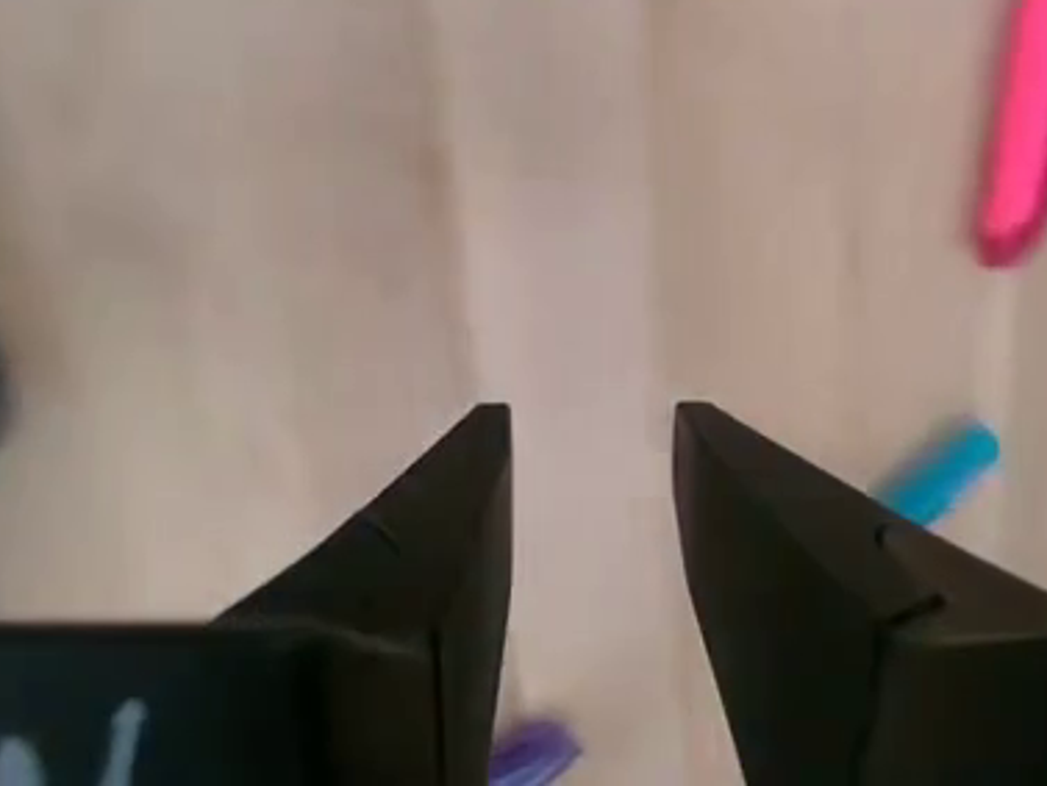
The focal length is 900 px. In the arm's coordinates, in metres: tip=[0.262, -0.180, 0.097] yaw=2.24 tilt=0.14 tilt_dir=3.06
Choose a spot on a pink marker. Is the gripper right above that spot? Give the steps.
Pink marker: at (1040, 95)
Going straight down, the gripper lands at: (518, 265)
Offset right in the image ≈ 0.121 m
Offset up in the image ≈ 0.040 m
Image right, in the arm's axes = (cos(yaw), sin(yaw)) = (cos(2.24), sin(2.24)) = (-0.620, 0.784)
Image up, in the arm's axes = (-sin(yaw), cos(yaw)) = (-0.784, -0.620)
Move = offset right * image right + offset up * image up = 0.121 * (-0.620, 0.784) + 0.040 * (-0.784, -0.620) = (-0.106, 0.070) m
New position = tip + move = (0.262, -0.180) + (-0.106, 0.070) = (0.156, -0.110) m
Distance to move = sqrt((-0.106)^2 + 0.070^2) = 0.127 m
Lined up (within 0.02 m)? 0.127 >= 0.02, so no
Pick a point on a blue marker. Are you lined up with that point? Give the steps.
Blue marker: at (920, 492)
Going straight down, the gripper lands at: (518, 265)
Offset right in the image ≈ 0.110 m
Offset up in the image ≈ -0.067 m
Image right, in the arm's axes = (cos(yaw), sin(yaw)) = (cos(2.24), sin(2.24)) = (-0.620, 0.784)
Image up, in the arm's axes = (-sin(yaw), cos(yaw)) = (-0.784, -0.620)
Move = offset right * image right + offset up * image up = 0.110 * (-0.620, 0.784) + (-0.067) * (-0.784, -0.620) = (-0.016, 0.128) m
New position = tip + move = (0.262, -0.180) + (-0.016, 0.128) = (0.246, -0.052) m
Distance to move = sqrt((-0.016)^2 + 0.128^2) = 0.129 m
Lined up (within 0.02 m)? 0.129 >= 0.02, so no
